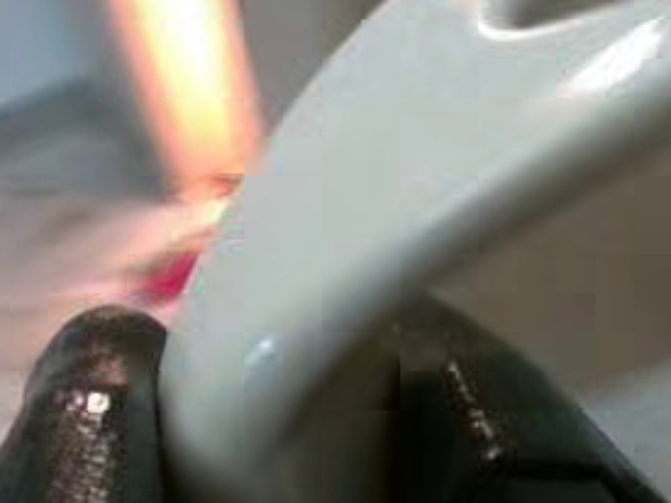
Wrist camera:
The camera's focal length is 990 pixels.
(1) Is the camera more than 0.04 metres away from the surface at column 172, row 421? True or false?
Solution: True.
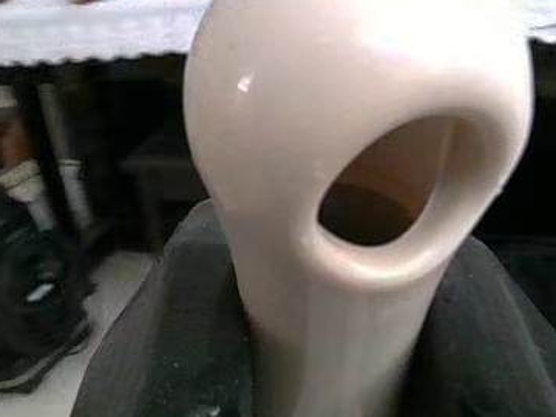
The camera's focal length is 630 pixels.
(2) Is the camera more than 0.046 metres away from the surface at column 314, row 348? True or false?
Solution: True.
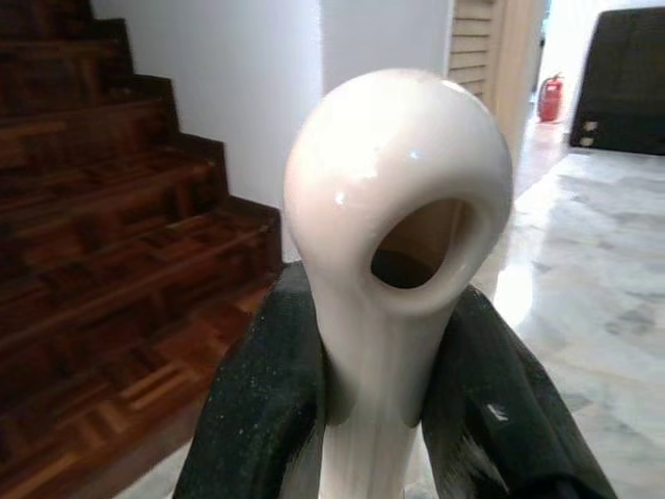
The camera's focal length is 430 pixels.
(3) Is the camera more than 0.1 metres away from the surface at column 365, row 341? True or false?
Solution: False.
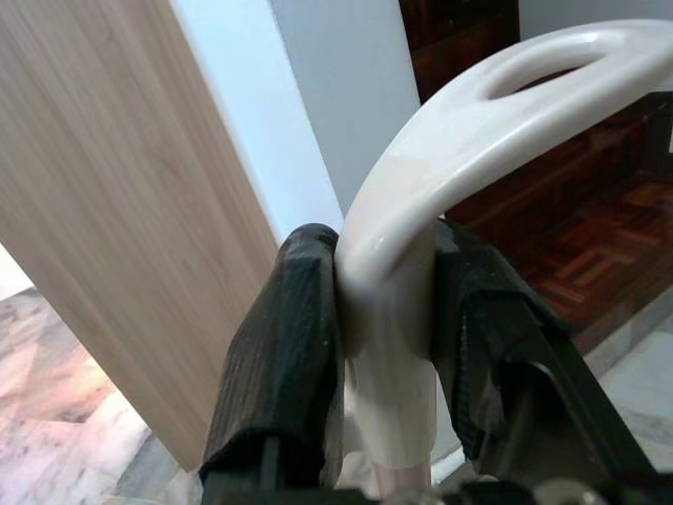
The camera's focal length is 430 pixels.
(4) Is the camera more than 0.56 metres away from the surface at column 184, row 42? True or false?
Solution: True.
